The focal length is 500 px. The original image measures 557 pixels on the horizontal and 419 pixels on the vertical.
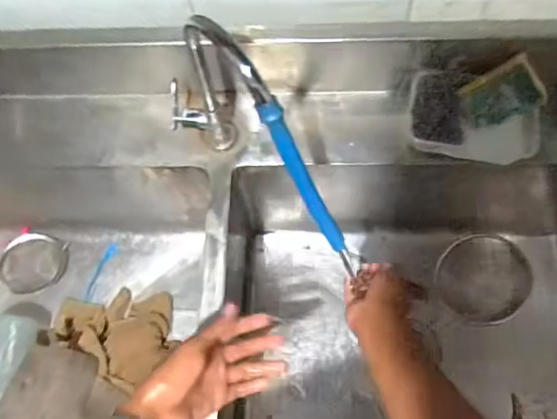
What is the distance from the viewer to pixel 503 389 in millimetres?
858

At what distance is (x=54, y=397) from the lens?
777 millimetres

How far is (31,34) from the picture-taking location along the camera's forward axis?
30.58 inches

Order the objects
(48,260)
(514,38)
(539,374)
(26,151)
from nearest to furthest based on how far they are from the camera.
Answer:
(514,38)
(539,374)
(48,260)
(26,151)

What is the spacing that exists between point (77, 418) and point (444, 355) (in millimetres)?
614

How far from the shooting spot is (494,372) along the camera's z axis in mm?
866

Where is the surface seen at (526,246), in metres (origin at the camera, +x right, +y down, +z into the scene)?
(0.434, 0.065, 0.877)

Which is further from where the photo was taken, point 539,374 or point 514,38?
point 539,374

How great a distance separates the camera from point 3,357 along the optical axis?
2.675 ft

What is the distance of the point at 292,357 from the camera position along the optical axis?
882mm

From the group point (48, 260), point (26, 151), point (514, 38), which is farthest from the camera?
point (26, 151)

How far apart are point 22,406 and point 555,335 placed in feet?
2.893

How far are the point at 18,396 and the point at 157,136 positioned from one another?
472 mm

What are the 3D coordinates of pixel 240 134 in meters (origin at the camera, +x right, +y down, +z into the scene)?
(-0.056, -0.109, 0.727)

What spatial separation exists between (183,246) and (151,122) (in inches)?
12.96

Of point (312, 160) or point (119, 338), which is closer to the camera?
point (312, 160)

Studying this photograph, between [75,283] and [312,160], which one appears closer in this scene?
[312,160]

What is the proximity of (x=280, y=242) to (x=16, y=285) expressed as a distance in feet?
1.674

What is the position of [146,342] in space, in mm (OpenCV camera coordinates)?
(-236, 237, 895)

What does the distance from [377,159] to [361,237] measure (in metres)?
0.251

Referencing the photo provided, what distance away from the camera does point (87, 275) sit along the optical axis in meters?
0.956

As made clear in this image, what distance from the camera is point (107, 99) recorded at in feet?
2.491

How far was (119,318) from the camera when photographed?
0.934 metres
